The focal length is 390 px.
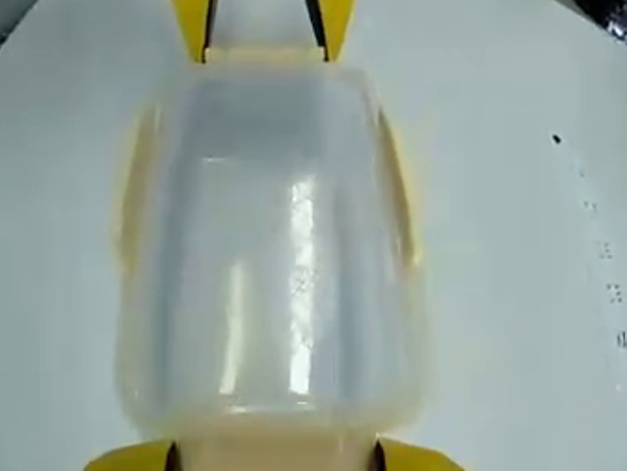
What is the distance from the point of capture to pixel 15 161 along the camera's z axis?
0.22m

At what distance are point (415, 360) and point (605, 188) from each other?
1.054 ft

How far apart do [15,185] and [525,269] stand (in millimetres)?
375

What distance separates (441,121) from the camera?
0.32m

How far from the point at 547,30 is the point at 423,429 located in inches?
25.85

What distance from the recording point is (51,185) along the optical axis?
22.0cm

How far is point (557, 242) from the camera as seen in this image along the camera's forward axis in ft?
0.94

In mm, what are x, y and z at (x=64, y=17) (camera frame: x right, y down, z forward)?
(-255, -238, 307)

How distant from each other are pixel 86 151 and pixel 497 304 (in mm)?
304

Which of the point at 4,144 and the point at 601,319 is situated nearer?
the point at 4,144

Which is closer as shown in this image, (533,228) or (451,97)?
(533,228)

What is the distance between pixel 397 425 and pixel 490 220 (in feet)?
0.55

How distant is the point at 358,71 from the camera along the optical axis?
0.32m

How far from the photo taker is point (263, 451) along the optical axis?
0.349 feet

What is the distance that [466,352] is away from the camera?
227 mm

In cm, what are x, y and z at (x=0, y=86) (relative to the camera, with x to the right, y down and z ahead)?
(-27.5, -14.1, 25.1)

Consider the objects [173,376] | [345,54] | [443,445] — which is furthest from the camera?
[345,54]

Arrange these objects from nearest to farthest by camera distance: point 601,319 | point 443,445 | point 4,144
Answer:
point 443,445, point 4,144, point 601,319

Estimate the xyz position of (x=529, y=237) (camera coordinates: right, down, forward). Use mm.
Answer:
(174, 0, 282)

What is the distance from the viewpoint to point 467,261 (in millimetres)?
258

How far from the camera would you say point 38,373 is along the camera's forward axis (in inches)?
6.59

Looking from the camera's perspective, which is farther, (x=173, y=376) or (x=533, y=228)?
(x=533, y=228)

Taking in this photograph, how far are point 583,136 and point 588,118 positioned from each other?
0.06m
